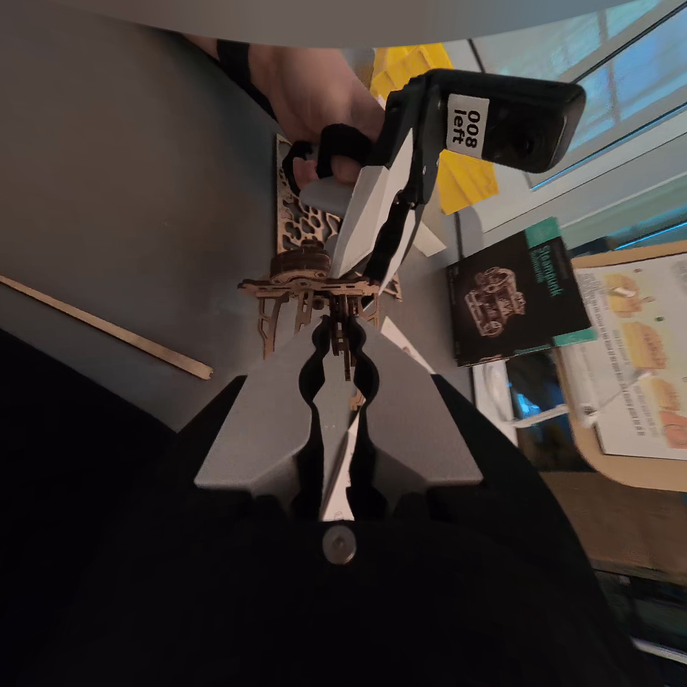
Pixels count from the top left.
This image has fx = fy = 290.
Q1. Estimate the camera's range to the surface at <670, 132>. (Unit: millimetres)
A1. About 2396 millimetres.

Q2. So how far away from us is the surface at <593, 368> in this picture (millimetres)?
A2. About 381 millimetres.

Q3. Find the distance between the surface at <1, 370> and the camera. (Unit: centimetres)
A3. About 10.8 centimetres.

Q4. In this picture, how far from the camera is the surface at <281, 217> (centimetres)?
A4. About 25.8 centimetres.

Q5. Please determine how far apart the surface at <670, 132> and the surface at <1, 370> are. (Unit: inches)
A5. About 159.6 inches.

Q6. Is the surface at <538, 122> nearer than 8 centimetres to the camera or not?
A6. No.

